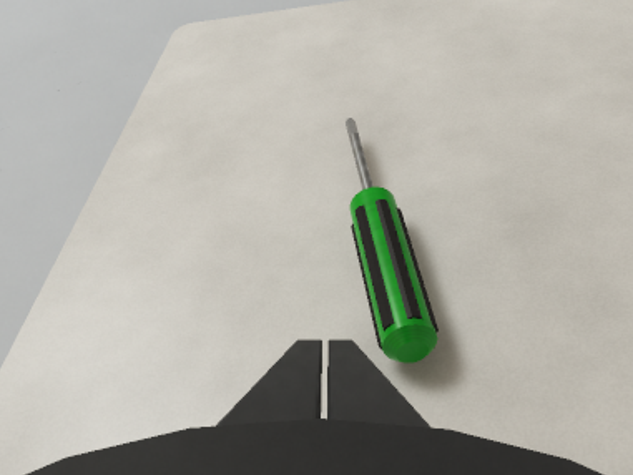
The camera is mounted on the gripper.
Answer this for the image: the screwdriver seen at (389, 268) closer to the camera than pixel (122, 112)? yep
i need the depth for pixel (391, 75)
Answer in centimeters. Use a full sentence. Pixel (391, 75) lies at roughly 30.2 centimeters from the camera.
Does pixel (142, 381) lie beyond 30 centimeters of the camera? nope
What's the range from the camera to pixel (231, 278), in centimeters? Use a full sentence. The camera sees pixel (231, 278) at a depth of 23.6 centimeters.
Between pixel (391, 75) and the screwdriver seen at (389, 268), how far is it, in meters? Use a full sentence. Between the screwdriver seen at (389, 268) and pixel (391, 75), the distance is 0.124 meters.
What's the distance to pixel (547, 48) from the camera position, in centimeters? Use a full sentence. Seen from the camera, pixel (547, 48) lies at a depth of 29.1 centimeters.
